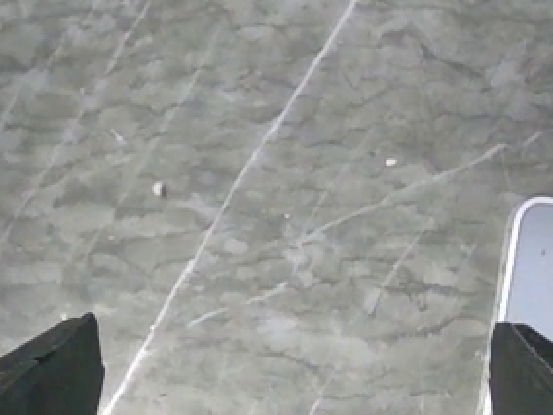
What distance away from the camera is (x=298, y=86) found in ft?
1.169

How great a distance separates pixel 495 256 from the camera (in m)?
0.343

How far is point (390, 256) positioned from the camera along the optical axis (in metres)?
0.349

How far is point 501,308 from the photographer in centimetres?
33.5

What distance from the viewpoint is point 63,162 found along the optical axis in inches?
14.57

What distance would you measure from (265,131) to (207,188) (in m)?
0.034

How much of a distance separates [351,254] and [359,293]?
0.017 metres

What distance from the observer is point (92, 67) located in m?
0.369

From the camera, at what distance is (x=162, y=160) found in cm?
36.4

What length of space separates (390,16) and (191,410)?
7.29 inches

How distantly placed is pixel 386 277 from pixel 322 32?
10.6cm

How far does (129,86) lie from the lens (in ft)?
1.203

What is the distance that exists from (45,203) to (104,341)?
65mm

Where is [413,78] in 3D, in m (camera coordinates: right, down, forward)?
(0.057, -0.053, 0.349)

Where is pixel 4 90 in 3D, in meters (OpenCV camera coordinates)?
(-0.117, -0.050, 0.375)

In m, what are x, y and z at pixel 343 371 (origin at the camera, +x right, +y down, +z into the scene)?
(0.029, 0.068, 0.351)

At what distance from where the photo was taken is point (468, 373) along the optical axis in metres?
0.343

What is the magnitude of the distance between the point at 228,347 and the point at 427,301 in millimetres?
86
